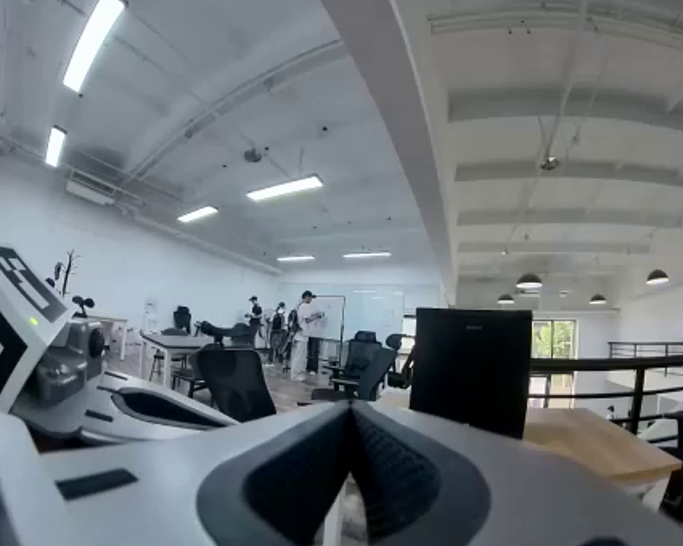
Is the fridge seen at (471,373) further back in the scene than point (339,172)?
no
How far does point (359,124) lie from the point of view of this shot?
307.0 centimeters
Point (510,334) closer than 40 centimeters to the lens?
no
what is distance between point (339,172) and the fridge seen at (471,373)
413.9 centimeters
